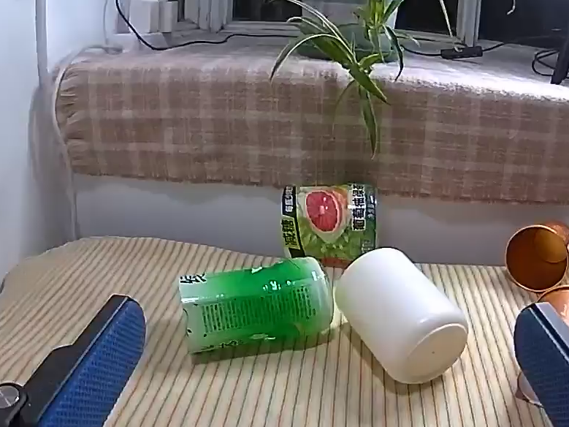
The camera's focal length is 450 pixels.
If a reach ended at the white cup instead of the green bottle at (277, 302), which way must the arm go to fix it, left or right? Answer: Left
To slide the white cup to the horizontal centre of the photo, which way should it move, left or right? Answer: Left
